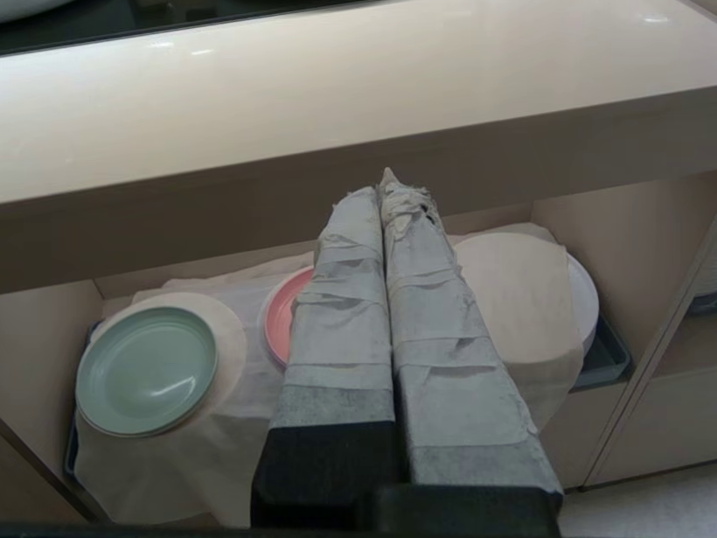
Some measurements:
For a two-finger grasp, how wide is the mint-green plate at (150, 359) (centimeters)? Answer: About 18 centimeters.
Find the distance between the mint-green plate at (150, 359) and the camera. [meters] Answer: About 0.77 meters.
